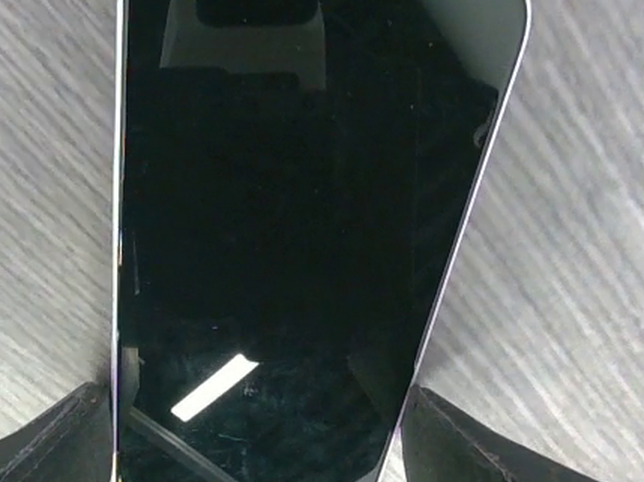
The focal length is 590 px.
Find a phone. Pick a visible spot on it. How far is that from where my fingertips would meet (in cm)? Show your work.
Where the fingertips would meet: pixel (258, 400), depth ~ 14.9 cm
Phone: pixel (308, 125), depth ~ 11.1 cm
Forward = object depth - fingertip depth = 11.1 - 14.9 = -3.8 cm
Right of the fingertips ~ 1.0 cm
Down from the fingertips ~ -5.6 cm
Straight-line distance = sqrt(forward**2 + right**2 + down**2) = sqrt((-3.8)**2 + 1.0**2 + (-5.6)**2) = 6.8 cm
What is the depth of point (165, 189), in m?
0.117
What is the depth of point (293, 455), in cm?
15.2
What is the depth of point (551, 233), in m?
0.130
